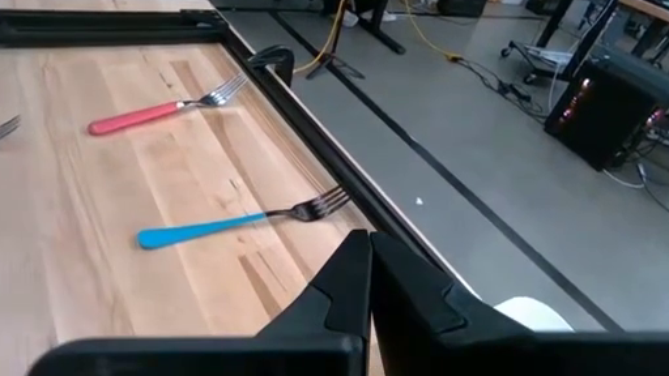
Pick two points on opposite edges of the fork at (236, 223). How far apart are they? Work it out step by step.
True size ≈ 20.2 cm
Opposite edges: (140, 245), (349, 198)
Size in pixels = √((349 - 140)² + (245 - 198)²) = 214 px
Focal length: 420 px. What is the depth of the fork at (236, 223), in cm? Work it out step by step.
Depth = focal length × true size / size in pixels = 420 × 20.2 / 214 = 39.6 cm
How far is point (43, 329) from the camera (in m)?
0.276
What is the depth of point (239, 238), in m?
0.375
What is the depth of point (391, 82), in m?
2.862
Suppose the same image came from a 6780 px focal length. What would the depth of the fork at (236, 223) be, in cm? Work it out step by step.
Depth = focal length × true size / size in pixels = 6780 × 20.2 / 214 = 640.0 cm
